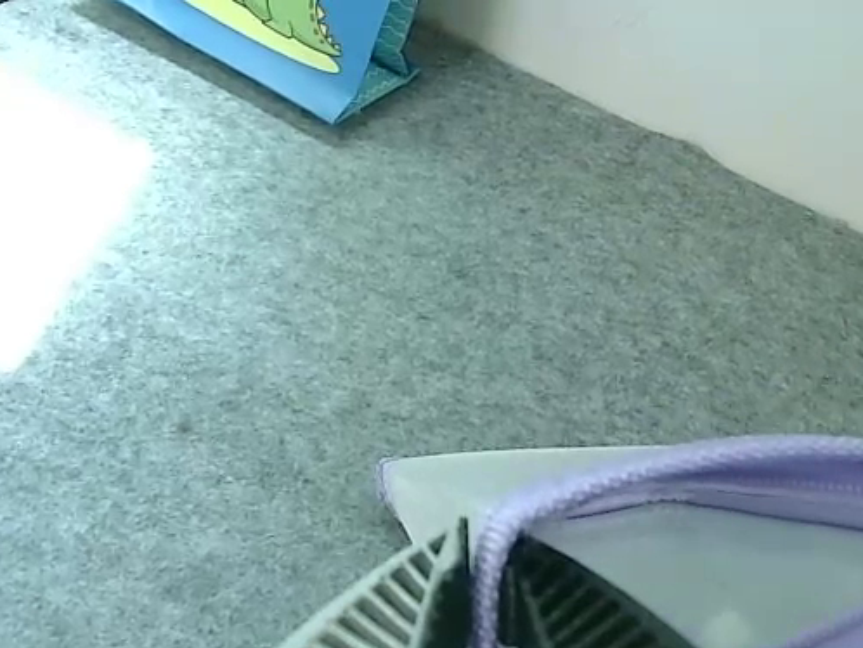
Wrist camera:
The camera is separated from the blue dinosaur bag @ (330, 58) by 42 centimeters.
